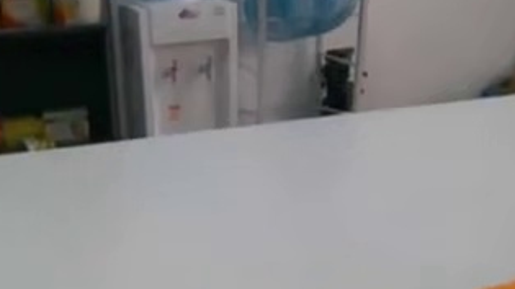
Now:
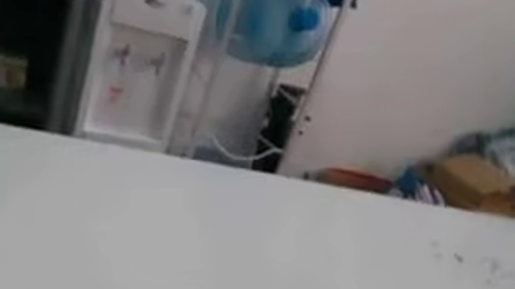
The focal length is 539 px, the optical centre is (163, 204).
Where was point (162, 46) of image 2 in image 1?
[206, 51]
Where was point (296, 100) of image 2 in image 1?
[347, 60]
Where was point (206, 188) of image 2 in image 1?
[309, 138]
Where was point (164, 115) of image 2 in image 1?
[225, 117]
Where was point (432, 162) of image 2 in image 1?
[507, 76]
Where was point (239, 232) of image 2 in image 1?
[356, 162]
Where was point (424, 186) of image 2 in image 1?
hidden
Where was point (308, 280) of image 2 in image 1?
[440, 180]
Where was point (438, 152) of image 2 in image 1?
[510, 65]
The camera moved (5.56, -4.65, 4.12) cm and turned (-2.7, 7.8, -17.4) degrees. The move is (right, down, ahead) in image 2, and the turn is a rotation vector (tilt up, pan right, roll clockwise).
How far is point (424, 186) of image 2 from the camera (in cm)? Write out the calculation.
Match in image 1: hidden, so can't triangulate
Depth ≈ 216.1 cm
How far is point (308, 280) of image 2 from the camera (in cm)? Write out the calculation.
Match in image 1: (440, 180)
Lens distortion: small
Corrected for the turn = (440, 180) rotated by (2.7, -7.8, 17.4) degrees = (352, 226)
Parallax in y = 226 - 280 = -54 px
Pixels from centre = 226 - 204 = 22 px
Depth = (focal length × move down - pixels from centre × move ahead) / parallax = (539 × (-4.65) - 22 × 4.12) / (-54) = (-2506.35 - 90.64) / (-54) = -2596.99 / (-54) = 48.1 cm
